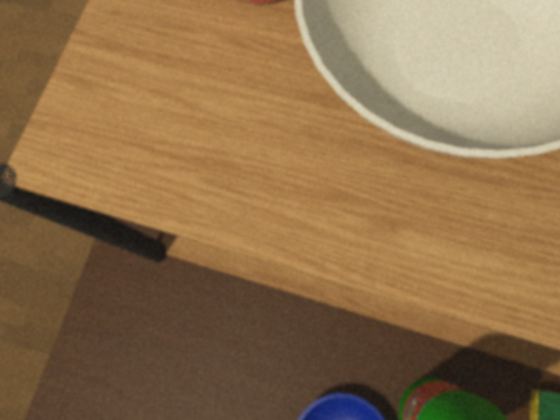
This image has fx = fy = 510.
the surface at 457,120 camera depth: 0.256 m.
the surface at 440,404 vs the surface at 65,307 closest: The surface at 440,404.
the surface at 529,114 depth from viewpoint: 0.245 m.
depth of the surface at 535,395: 0.438 m.
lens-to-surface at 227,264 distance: 0.508 m.
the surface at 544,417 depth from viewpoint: 0.424 m.
